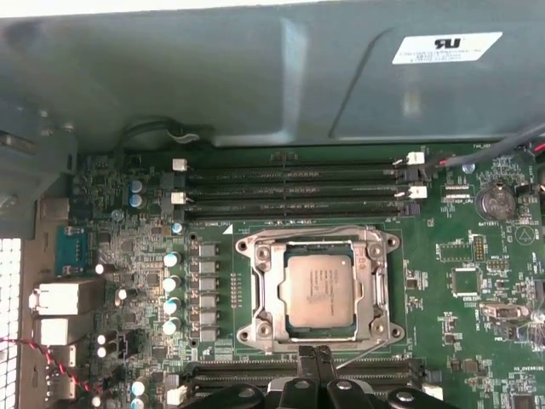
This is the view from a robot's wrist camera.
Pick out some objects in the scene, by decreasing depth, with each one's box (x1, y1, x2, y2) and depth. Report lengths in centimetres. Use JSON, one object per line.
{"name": "black RAM slot", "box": [186, 182, 408, 202], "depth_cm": 21.6}
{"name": "black RAM slot", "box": [186, 166, 404, 186], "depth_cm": 21.6}
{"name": "green motherboard", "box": [55, 143, 545, 409], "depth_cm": 21.5}
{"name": "silver cylindrical capacitor", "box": [129, 180, 146, 193], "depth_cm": 21.3}
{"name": "silver cylindrical capacitor", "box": [129, 194, 146, 209], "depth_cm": 21.3}
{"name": "silver cylindrical capacitor", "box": [171, 222, 183, 234], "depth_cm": 21.0}
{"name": "silver cylindrical capacitor", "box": [164, 251, 181, 268], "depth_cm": 20.9}
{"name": "silver cylindrical capacitor", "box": [163, 275, 181, 292], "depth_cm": 20.7}
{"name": "silver cylindrical capacitor", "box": [164, 297, 181, 315], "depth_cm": 20.6}
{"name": "silver cylindrical capacitor", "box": [163, 318, 181, 336], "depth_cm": 20.5}
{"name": "silver cylindrical capacitor", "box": [95, 263, 118, 275], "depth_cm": 20.5}
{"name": "silver cylindrical capacitor", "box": [96, 330, 118, 345], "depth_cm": 20.5}
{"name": "silver cylindrical capacitor", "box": [96, 342, 118, 358], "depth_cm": 20.5}
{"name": "metal CPU socket", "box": [280, 255, 354, 329], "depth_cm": 20.4}
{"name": "silver cylindrical capacitor", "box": [118, 288, 138, 301], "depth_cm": 20.4}
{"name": "silver cylindrical capacitor", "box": [131, 377, 149, 396], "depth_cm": 20.3}
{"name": "black cable", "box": [439, 123, 545, 167], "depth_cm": 15.5}

